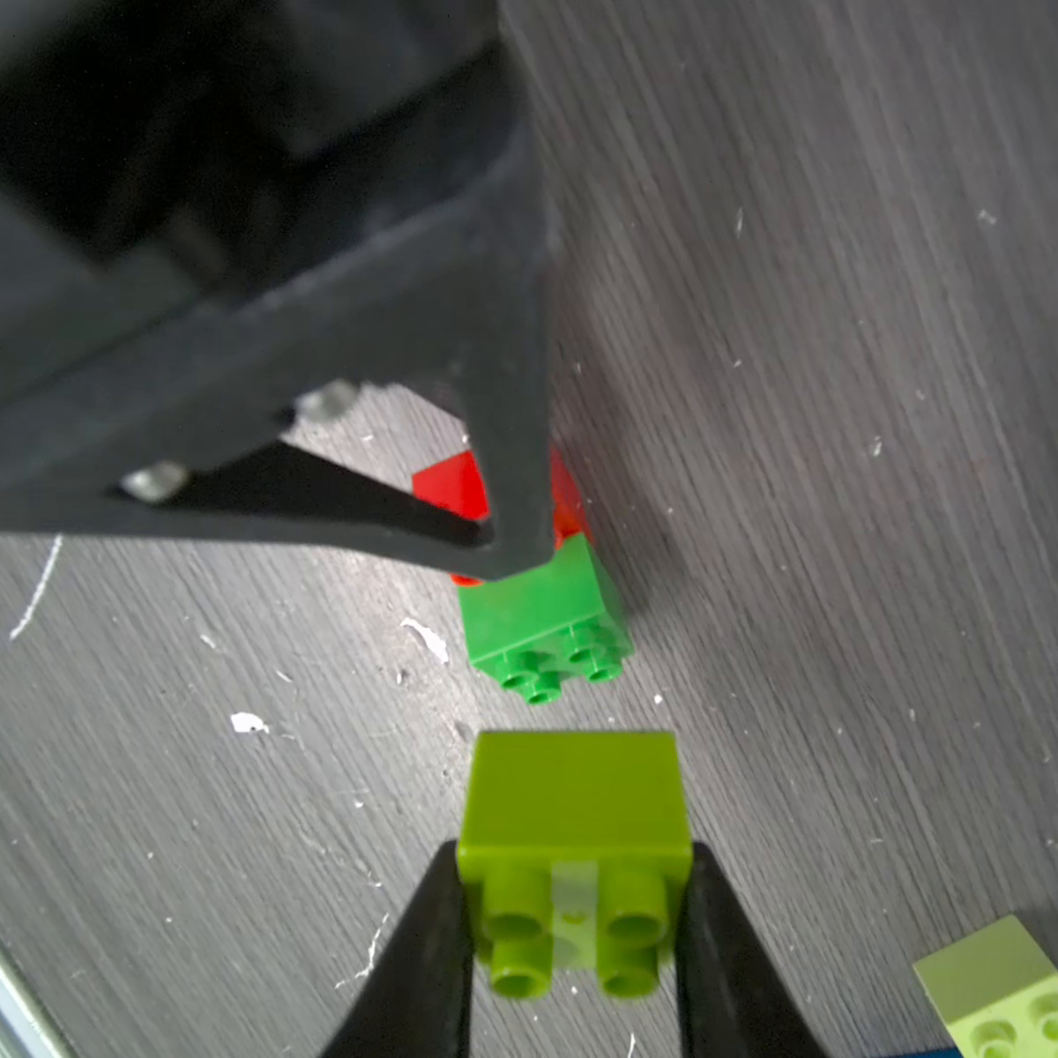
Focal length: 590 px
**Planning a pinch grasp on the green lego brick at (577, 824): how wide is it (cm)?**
3.1

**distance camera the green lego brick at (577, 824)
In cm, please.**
8.2

